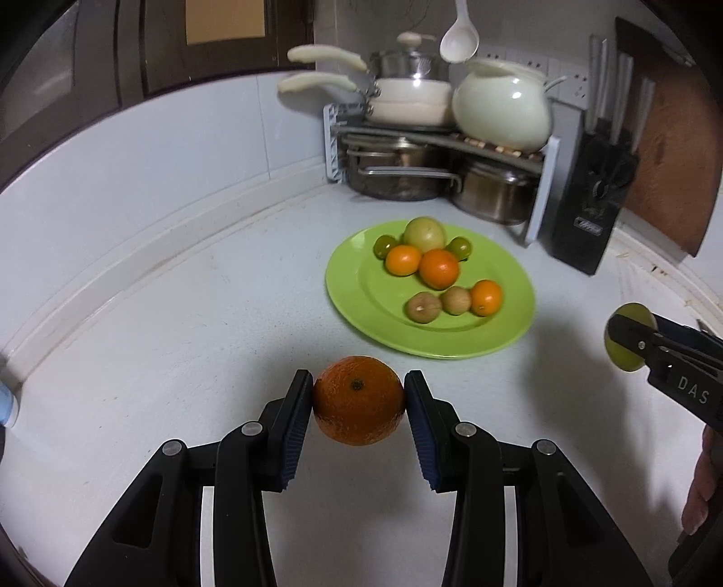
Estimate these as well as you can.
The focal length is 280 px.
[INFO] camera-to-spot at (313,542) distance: 12.1 cm
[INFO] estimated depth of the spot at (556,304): 26.4 cm
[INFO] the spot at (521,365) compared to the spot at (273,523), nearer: the spot at (273,523)
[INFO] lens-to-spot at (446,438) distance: 7.1 cm
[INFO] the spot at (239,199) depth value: 40.7 cm
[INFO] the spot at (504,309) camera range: 24.4 cm
